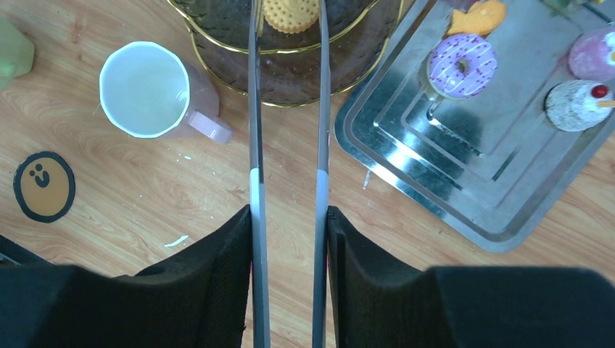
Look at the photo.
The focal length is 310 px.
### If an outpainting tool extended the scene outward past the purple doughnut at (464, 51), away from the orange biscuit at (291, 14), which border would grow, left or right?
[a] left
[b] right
[b]

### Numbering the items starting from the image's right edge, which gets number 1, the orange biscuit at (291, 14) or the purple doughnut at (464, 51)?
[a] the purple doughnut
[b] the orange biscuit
[a]

